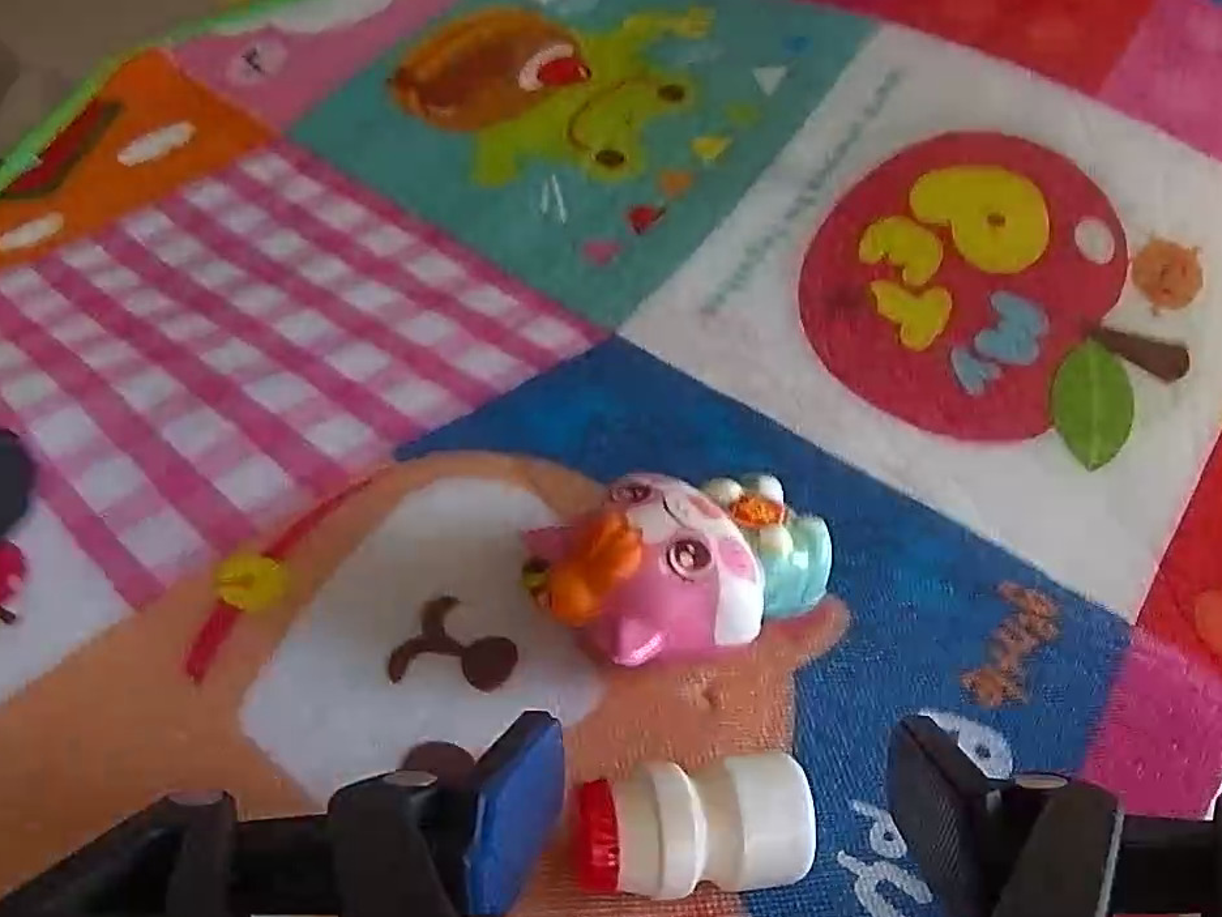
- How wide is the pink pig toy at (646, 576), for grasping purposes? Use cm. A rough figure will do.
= 4
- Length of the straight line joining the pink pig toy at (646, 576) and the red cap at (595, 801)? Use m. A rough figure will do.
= 0.05
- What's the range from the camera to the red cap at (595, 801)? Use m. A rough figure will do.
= 0.17
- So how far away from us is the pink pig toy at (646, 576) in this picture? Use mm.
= 205
